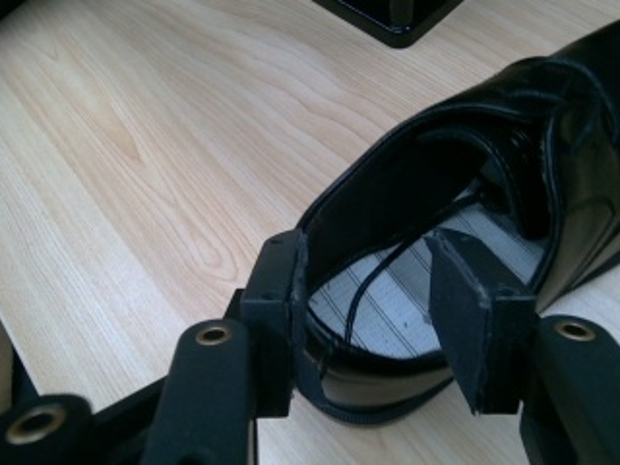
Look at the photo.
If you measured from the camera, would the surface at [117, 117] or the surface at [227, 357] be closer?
The surface at [227, 357].
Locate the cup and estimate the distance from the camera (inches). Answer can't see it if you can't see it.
can't see it
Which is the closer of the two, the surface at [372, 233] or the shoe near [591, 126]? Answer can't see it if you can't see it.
The shoe near [591, 126].
